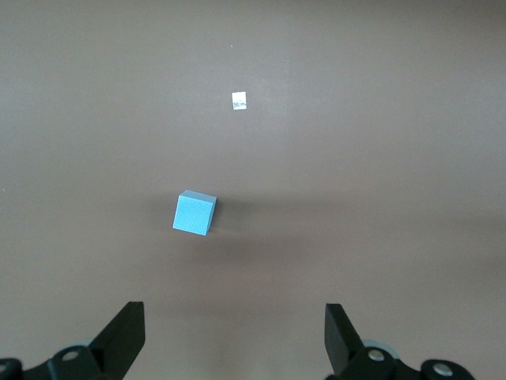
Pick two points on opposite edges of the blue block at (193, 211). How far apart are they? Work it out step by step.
Actual span ~ 6.3 cm
Opposite edges: (177, 208), (212, 216)
Apparent span = sqrt((212 - 177)**2 + (216 - 208)**2) = 36 px
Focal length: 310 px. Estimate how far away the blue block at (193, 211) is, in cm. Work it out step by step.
Depth = focal length * actual span / apparent span = 310 * 6.3 / 36 = 54.2 cm
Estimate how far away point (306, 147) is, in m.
0.57
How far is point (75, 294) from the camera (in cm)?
62.1
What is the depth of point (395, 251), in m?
0.61
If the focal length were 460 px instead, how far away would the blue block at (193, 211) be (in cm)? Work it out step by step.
Depth = focal length * actual span / apparent span = 460 * 6.3 / 36 = 80.5 cm
